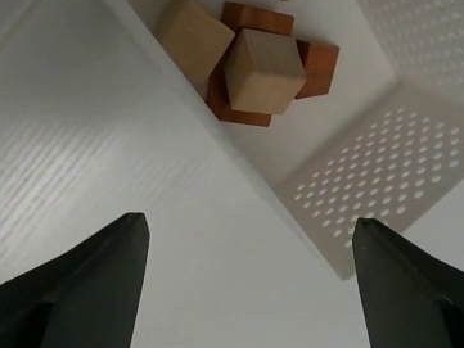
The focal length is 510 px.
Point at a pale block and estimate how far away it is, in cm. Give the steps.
Pixel: (264, 67)
Edge pixels: (226, 67), (305, 78)
Apparent size = sqrt((305 - 226)**2 + (78 - 67)**2) = 80 px
True size ~ 4.1 cm
Depth = focal length * true size / apparent size = 510 * 4.1 / 80 = 26.1 cm
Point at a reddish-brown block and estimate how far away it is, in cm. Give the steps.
Pixel: (318, 57)
Edge pixels: (318, 43), (318, 95)
Apparent size = 95 - 43 = 52 px
True size ~ 3.1 cm
Depth = focal length * true size / apparent size = 510 * 3.1 / 52 = 30.4 cm
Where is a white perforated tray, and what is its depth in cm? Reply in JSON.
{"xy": [415, 112], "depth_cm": 30.7}
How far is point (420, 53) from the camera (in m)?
0.284
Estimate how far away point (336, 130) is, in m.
0.327
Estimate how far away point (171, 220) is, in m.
0.308
